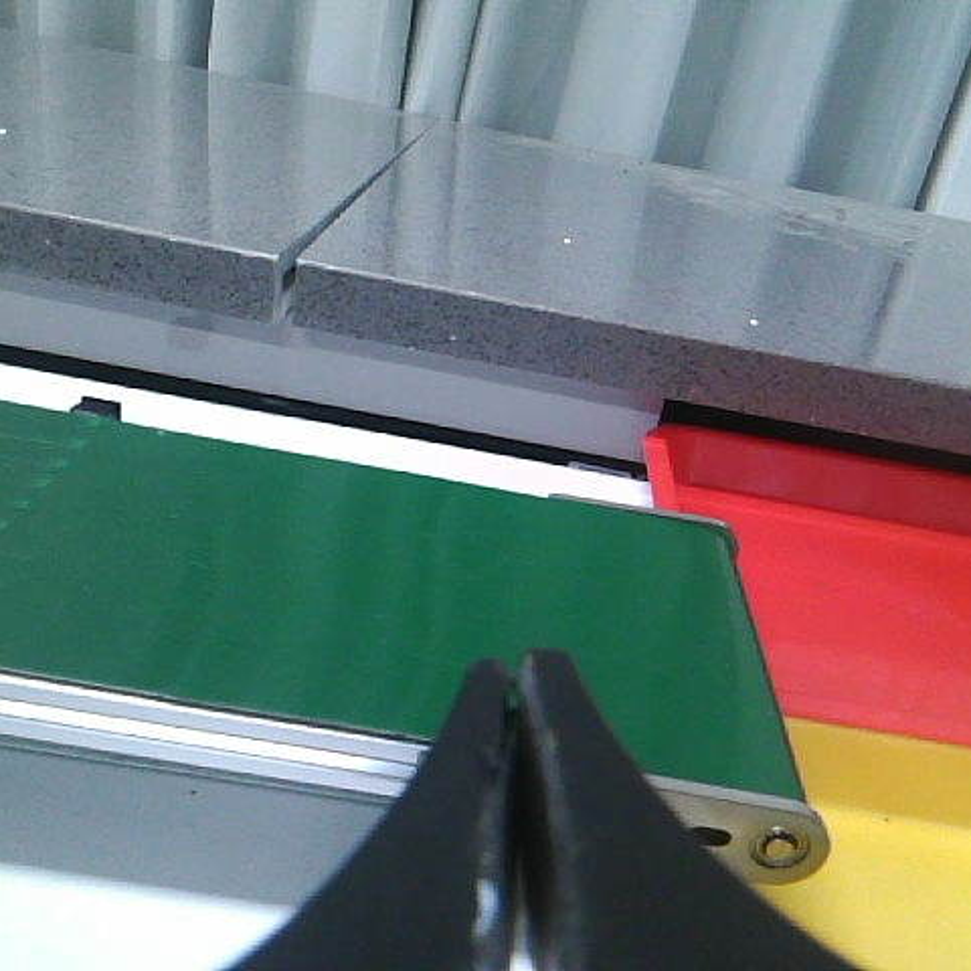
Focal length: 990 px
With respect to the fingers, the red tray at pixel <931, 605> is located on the right.
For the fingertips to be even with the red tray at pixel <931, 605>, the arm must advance 338 mm.
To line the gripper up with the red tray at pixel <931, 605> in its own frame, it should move 208 mm to the right and 169 mm down.
